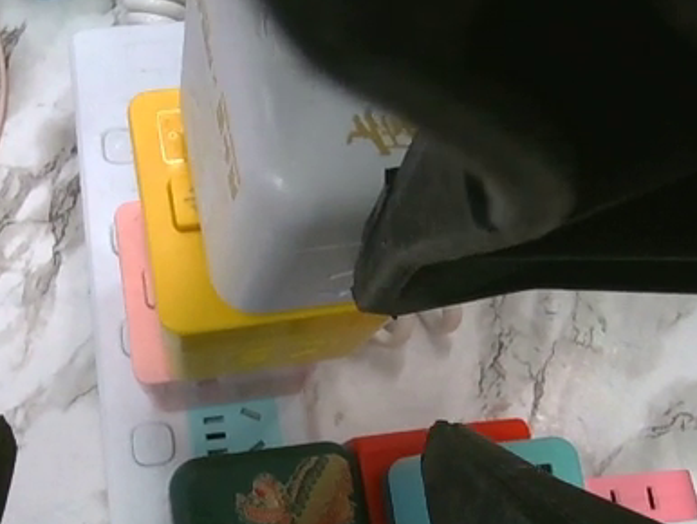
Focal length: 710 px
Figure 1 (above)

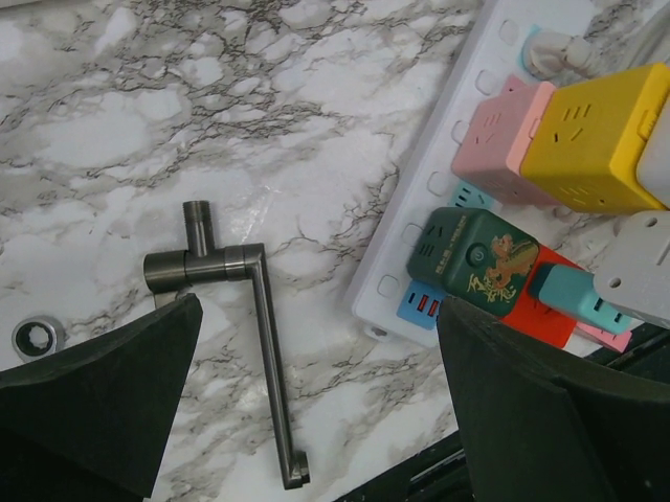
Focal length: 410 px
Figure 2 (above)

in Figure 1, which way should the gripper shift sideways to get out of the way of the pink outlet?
left
